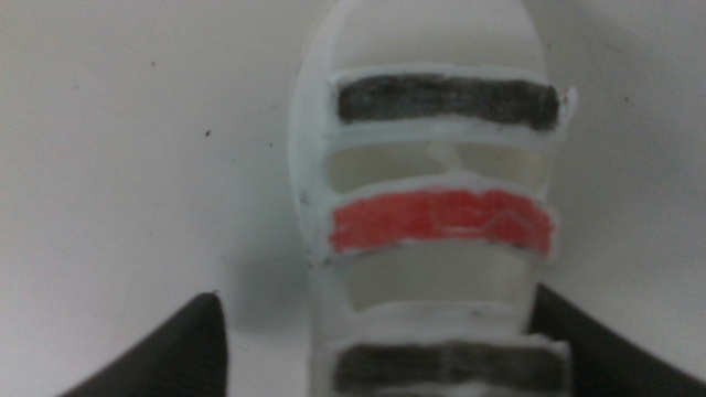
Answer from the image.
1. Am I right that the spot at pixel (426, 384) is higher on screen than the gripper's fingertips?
No.
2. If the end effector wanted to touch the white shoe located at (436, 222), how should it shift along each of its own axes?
The fingertips need to go 1.0cm right, 3.5cm up and 2.0cm back.
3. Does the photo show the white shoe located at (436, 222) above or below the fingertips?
In the photo, the white shoe located at (436, 222) is above the fingertips.
